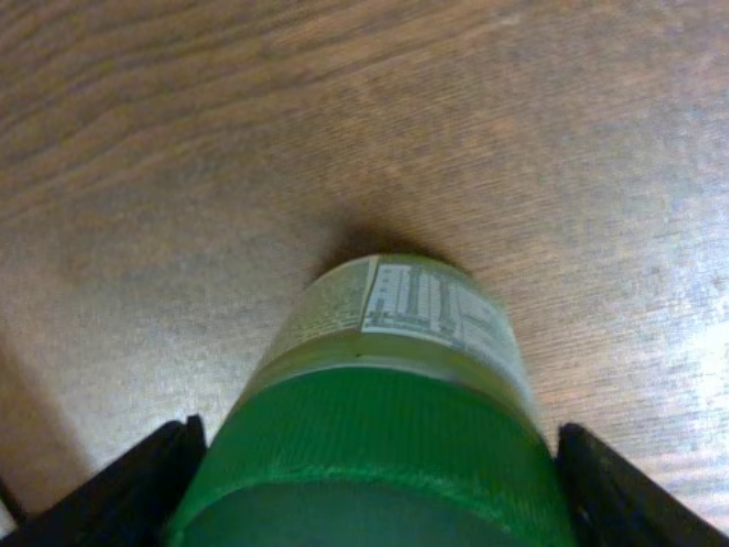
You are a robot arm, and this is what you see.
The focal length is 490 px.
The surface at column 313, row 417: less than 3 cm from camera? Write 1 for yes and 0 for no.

0

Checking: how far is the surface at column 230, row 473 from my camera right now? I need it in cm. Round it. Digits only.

7

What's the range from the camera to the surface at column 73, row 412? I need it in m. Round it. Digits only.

0.18

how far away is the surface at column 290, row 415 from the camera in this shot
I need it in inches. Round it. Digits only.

3

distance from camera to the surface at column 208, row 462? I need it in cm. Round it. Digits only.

8

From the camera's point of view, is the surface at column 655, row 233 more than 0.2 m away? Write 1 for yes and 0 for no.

0

